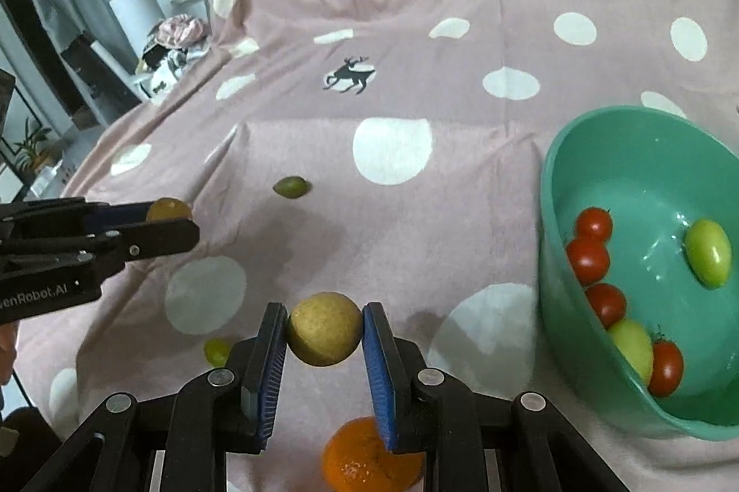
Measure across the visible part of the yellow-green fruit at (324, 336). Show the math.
Actual span ≈ 2.5 cm
Opposite edges: (322, 366), (328, 292)
Span in the image = √((328 - 322)² + (366 - 292)²) = 74 px
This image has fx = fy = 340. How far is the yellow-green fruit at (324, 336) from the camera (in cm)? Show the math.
Depth = focal length · actual span / span in the image = 340 · 2.5 / 74 = 11.5 cm
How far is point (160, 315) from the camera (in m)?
0.240
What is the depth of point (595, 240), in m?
0.162
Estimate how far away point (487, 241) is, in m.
0.190
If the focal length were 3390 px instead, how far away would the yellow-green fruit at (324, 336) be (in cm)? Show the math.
Depth = focal length · actual span / span in the image = 3390 · 2.5 / 74 = 114.5 cm
